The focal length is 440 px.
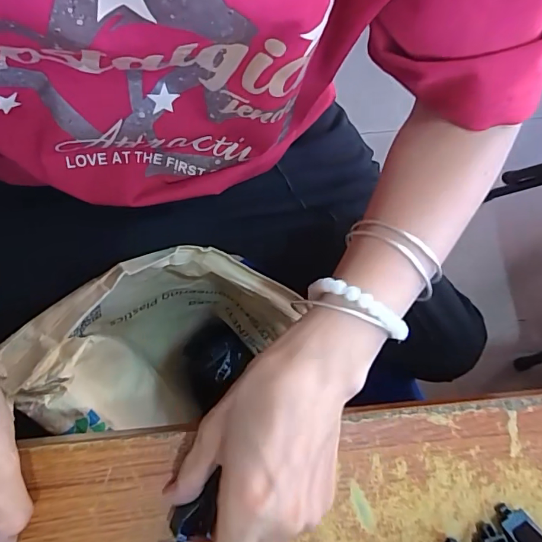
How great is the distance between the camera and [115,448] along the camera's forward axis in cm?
25.5

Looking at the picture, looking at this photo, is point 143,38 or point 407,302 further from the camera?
point 407,302

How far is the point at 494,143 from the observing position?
264 millimetres

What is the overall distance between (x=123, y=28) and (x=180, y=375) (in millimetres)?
540

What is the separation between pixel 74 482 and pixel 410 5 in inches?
12.49

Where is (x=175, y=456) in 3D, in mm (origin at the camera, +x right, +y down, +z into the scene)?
(-59, 111, 258)

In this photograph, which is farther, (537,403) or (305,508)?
(537,403)

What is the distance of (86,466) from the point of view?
0.252 metres

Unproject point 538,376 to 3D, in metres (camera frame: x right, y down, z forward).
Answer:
(0.483, 0.192, 0.868)

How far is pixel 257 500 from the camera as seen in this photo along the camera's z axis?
19.1 centimetres

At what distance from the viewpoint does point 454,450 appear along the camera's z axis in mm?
279

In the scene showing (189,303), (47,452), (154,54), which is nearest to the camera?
(154,54)

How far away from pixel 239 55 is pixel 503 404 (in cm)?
26.2

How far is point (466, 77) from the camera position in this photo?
240 millimetres

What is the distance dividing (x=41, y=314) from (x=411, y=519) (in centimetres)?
31.9

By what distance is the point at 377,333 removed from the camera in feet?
0.811

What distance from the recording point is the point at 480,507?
276 mm

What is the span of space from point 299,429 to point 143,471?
0.109 m

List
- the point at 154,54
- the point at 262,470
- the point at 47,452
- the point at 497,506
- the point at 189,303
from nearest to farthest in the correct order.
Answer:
the point at 262,470
the point at 154,54
the point at 47,452
the point at 497,506
the point at 189,303

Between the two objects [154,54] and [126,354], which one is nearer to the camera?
[154,54]

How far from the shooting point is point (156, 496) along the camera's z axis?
0.827 feet

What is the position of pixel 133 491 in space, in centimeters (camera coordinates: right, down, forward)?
(-8.2, 13.0, 25.2)

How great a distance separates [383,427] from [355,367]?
0.065 m
